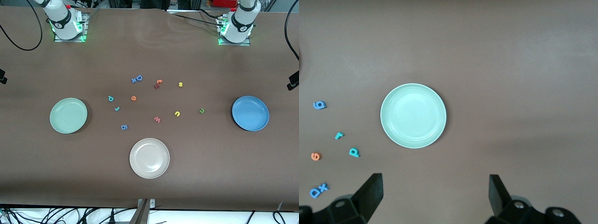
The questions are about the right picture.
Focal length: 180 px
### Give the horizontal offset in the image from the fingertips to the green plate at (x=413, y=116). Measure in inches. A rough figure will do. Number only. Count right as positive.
-4

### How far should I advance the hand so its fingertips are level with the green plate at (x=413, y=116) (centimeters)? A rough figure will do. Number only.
40

